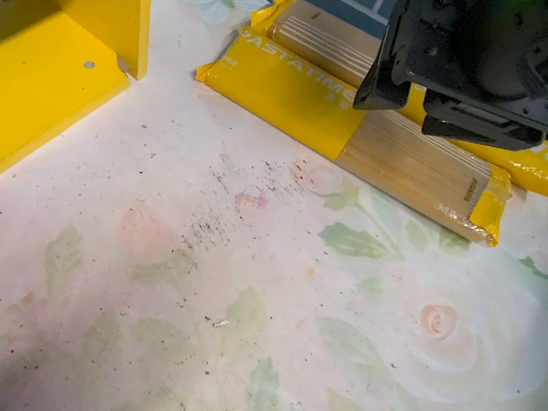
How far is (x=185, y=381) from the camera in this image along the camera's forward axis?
26.0 centimetres

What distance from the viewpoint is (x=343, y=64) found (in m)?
0.430

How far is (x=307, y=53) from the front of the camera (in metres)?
0.435

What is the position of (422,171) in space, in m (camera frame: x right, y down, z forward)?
(0.114, -0.025, 0.391)

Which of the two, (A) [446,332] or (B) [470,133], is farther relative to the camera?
(A) [446,332]

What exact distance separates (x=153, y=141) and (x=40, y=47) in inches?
5.73

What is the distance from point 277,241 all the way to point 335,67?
7.25 inches

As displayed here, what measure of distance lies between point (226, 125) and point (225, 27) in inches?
5.42

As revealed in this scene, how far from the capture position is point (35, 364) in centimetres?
23.2

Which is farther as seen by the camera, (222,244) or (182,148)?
(182,148)

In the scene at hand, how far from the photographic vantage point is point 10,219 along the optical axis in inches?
10.70

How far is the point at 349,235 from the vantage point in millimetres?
363

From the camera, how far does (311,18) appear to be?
1.505ft

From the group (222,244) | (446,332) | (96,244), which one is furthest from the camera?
(446,332)

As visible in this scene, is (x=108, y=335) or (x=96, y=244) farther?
(x=96, y=244)

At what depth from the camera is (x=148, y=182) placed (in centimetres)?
32.7

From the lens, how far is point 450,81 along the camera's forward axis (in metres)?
0.252

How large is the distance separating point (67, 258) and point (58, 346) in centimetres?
5.9

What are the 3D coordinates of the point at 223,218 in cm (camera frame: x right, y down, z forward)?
(-4.2, 1.1, 33.3)

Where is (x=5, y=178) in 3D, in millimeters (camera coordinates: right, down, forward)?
(-213, -20, 287)

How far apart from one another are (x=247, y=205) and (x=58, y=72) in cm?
20.8

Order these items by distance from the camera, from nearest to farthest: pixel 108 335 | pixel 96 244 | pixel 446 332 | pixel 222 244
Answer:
pixel 108 335, pixel 96 244, pixel 222 244, pixel 446 332

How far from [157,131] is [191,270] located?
128mm
